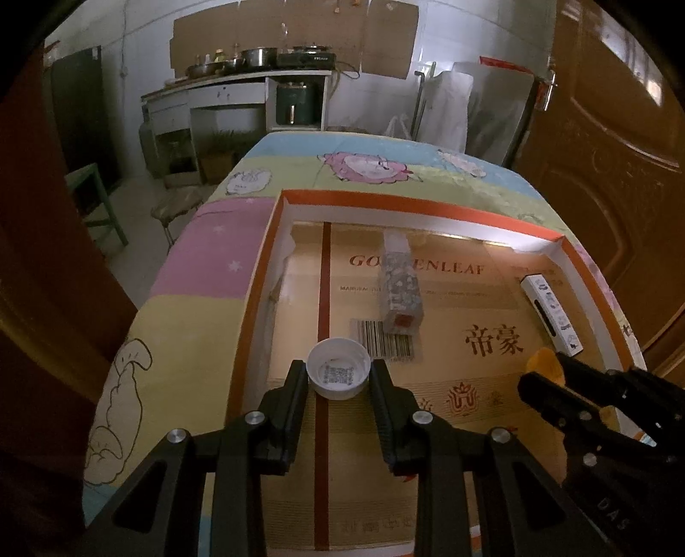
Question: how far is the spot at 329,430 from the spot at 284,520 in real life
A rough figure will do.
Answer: approx 5 cm

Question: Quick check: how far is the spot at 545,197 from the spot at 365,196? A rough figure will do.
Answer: Somewhere around 87 cm.

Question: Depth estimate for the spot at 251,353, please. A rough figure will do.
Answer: It's roughly 12 cm from the lens.

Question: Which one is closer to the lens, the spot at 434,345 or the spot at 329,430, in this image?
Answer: I'd say the spot at 329,430.

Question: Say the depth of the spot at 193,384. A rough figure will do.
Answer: That's 12 cm.

